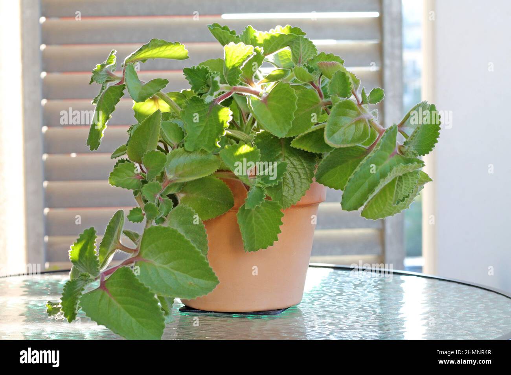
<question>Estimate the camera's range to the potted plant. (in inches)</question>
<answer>36.5 in</answer>
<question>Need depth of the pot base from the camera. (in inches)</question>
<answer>38.0 in</answer>
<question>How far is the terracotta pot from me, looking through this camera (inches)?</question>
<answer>38.2 in</answer>
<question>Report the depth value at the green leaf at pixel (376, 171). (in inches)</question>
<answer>33.8 in</answer>
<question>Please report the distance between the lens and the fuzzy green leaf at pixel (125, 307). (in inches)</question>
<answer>31.5 in</answer>
